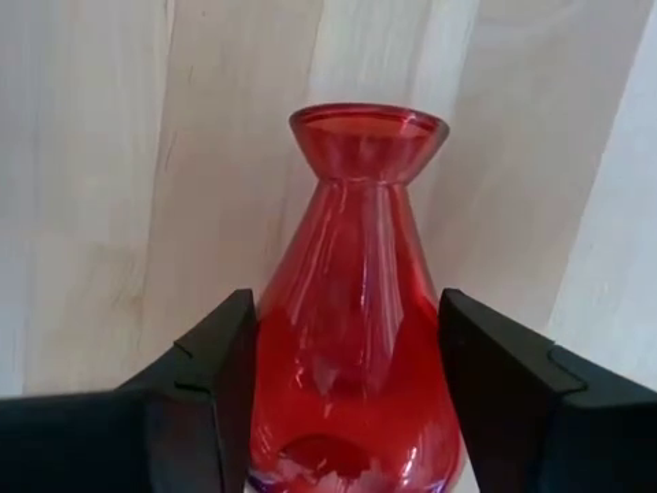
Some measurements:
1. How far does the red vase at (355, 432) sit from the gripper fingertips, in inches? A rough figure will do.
1 inch
